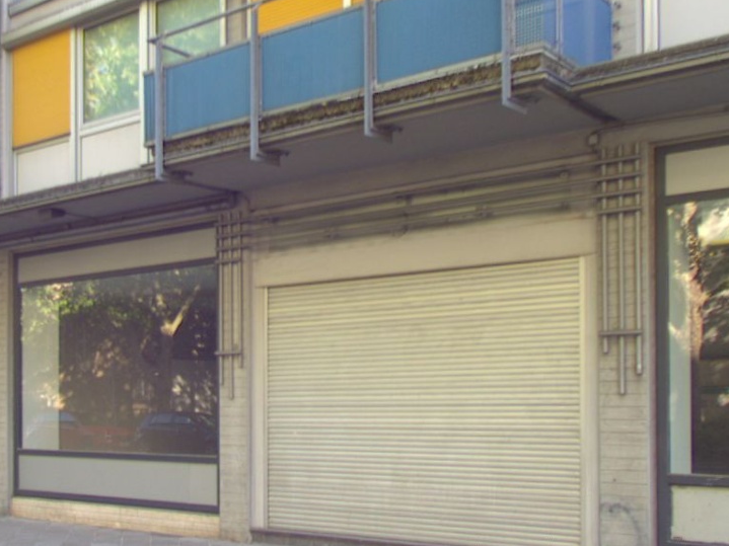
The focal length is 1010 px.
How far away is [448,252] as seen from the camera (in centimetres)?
933

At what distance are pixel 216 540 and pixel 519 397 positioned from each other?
361 cm

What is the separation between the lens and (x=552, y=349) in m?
8.76

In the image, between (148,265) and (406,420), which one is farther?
(148,265)

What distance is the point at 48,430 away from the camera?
1285cm

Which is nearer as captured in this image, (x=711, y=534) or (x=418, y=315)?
(x=711, y=534)

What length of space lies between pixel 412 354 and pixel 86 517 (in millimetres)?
4714

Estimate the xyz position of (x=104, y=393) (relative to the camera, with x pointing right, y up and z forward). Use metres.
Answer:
(-5.02, -2.25, 19.11)

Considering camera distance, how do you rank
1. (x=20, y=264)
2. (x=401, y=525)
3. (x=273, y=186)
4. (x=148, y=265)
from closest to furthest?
(x=401, y=525) < (x=273, y=186) < (x=148, y=265) < (x=20, y=264)

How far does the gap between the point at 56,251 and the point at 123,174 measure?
2.53 meters

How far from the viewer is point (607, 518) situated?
826 centimetres

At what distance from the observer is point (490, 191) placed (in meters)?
9.02

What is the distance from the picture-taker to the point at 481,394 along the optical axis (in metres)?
9.07

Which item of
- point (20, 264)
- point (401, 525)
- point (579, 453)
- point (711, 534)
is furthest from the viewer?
point (20, 264)

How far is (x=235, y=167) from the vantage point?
9.48m

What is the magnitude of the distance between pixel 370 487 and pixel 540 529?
1.67m

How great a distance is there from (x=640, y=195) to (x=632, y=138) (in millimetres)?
451

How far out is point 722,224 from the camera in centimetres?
850

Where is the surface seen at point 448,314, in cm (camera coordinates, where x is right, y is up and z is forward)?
(73, -37, 930)

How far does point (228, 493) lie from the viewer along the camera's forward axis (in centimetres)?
1029

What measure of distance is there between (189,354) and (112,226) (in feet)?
33.0

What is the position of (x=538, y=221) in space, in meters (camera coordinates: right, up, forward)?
(1.42, 0.40, 8.92)

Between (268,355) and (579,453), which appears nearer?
(579,453)
